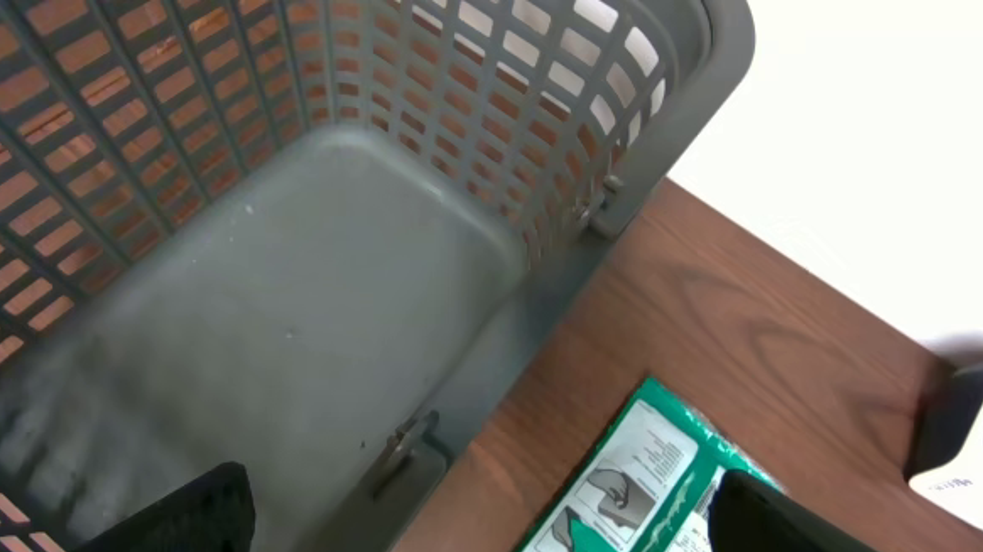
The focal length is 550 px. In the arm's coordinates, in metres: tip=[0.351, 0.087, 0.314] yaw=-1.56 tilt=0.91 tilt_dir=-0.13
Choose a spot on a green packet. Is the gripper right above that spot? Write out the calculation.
Green packet: at (613, 551)
Spot straight below the gripper: (398, 548)
Offset right in the image ≈ 0.153 m
Offset up in the image ≈ 0.000 m
Image right, in the arm's axes = (cos(yaw), sin(yaw)) = (cos(-1.56), sin(-1.56)) = (0.011, -1.000)
Image up, in the arm's axes = (-sin(yaw), cos(yaw)) = (1.000, 0.011)
Move = offset right · image right + offset up · image up = 0.153 · (0.011, -1.000) + 0.000 · (1.000, 0.011) = (0.002, -0.153) m
Goal = tip + move = (0.351, 0.087) + (0.002, -0.153) = (0.353, -0.066) m
Length of the move = √(0.002² + (-0.153)²) = 0.153 m
Lined up (within 0.02 m)? 0.153 ≥ 0.02, so no
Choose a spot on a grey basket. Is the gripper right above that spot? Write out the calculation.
Grey basket: at (407, 152)
Spot straight below the gripper: (398, 548)
Offset right in the image ≈ -0.019 m
Offset up in the image ≈ 0.326 m
Image right, in the arm's axes = (cos(yaw), sin(yaw)) = (cos(-1.56), sin(-1.56)) = (0.011, -1.000)
Image up, in the arm's axes = (-sin(yaw), cos(yaw)) = (1.000, 0.011)
Move = offset right · image right + offset up · image up = -0.019 · (0.011, -1.000) + 0.326 · (1.000, 0.011) = (0.326, 0.023) m
Goal = tip + move = (0.351, 0.087) + (0.326, 0.023) = (0.677, 0.110) m
Length of the move = √(0.326² + 0.023²) = 0.327 m
Lined up (within 0.02 m)? 0.327 ≥ 0.02, so no
